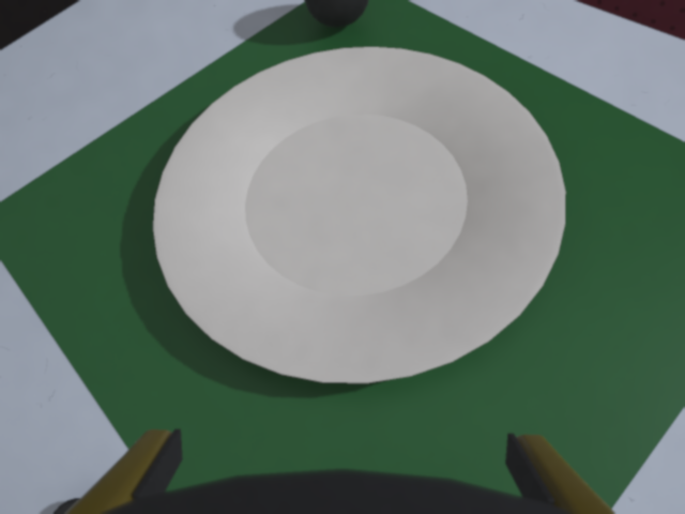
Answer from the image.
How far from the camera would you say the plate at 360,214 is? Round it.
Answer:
0.24 meters
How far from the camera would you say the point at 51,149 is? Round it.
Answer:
0.29 meters
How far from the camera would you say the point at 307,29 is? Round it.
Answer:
0.33 meters
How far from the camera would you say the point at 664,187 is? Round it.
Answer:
0.24 meters
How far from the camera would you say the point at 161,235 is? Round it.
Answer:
0.23 meters
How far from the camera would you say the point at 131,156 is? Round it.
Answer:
0.28 meters
